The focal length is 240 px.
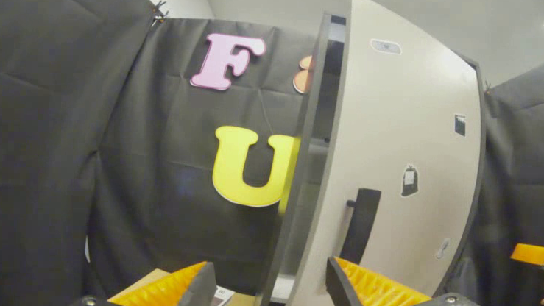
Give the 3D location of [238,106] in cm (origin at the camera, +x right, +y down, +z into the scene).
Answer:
(-15.9, -24.9, 107.6)

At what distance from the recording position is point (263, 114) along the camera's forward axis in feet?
3.52

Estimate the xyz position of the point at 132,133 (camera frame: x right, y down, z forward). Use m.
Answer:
(-0.672, -0.107, 0.995)

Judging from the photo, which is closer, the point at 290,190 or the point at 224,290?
the point at 290,190

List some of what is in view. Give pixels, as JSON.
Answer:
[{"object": "dark handle", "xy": [359, 223]}, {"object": "cabinet", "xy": [318, 179]}]

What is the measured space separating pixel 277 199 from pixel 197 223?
1.249ft

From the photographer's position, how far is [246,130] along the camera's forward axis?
1.05 meters

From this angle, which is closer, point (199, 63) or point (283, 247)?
point (283, 247)

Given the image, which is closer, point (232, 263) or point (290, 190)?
point (290, 190)

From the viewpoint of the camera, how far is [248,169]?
40.44 inches

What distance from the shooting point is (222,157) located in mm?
1021

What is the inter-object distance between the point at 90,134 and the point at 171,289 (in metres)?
1.10

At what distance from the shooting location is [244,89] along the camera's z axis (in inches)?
42.99

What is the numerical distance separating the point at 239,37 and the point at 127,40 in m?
0.65

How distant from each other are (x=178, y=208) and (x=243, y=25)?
1.17m

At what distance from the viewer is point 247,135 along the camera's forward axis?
3.420 ft

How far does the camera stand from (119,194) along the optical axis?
944mm

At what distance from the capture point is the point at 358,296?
9.2 cm
